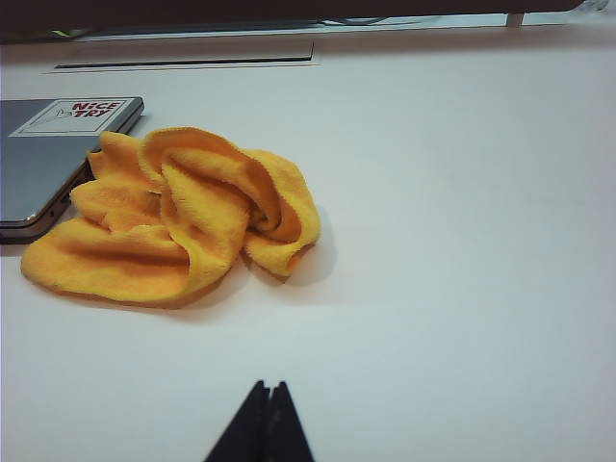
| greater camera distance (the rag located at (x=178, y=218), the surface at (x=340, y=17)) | the surface at (x=340, y=17) |
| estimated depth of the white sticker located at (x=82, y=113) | 0.448 meters |
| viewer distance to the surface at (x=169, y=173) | 0.293 meters |
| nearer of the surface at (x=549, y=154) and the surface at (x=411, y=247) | the surface at (x=411, y=247) |
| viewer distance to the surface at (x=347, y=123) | 0.449 meters |
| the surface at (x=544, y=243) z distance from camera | 0.295 meters |
